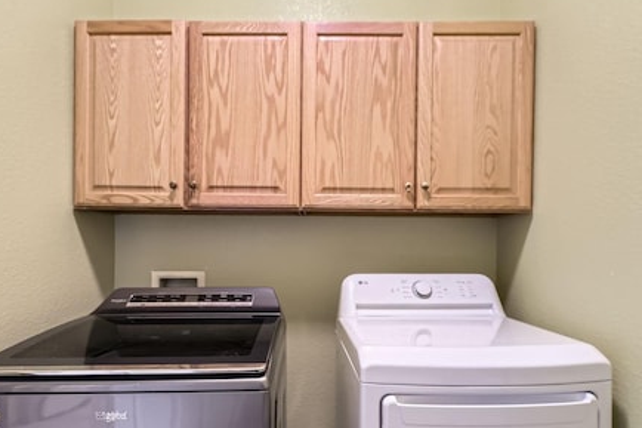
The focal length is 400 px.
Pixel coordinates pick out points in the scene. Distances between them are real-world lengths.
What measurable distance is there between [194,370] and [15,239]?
0.73 metres

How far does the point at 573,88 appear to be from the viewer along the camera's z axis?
4.15 ft

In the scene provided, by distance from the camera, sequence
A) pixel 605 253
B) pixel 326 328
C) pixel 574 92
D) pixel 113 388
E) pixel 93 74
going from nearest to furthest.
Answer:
1. pixel 113 388
2. pixel 605 253
3. pixel 574 92
4. pixel 93 74
5. pixel 326 328

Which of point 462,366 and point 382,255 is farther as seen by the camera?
point 382,255

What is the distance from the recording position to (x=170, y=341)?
3.59ft

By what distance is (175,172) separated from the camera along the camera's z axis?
1.45 metres

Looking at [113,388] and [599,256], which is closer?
[113,388]

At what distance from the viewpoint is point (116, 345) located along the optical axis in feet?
3.39

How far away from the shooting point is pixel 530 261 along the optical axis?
149 centimetres

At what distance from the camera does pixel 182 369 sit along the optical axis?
84 centimetres

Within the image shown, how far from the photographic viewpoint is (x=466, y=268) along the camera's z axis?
70.7 inches

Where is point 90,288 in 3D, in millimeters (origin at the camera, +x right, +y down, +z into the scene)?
(-911, 296, 1547)

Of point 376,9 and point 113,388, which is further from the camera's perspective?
point 376,9

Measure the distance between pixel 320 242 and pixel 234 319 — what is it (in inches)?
21.2

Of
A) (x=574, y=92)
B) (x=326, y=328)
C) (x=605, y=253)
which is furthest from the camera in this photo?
(x=326, y=328)

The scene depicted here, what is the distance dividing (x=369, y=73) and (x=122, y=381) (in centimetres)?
125

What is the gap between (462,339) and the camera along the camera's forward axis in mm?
1150

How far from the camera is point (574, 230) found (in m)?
1.21

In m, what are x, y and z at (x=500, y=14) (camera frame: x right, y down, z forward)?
(0.78, -0.86, 1.85)

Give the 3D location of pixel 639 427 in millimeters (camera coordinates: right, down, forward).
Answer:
(745, 501, 922)

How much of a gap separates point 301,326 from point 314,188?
66 centimetres

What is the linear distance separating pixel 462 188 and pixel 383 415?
0.91 metres

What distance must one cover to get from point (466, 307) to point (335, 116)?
0.86 metres
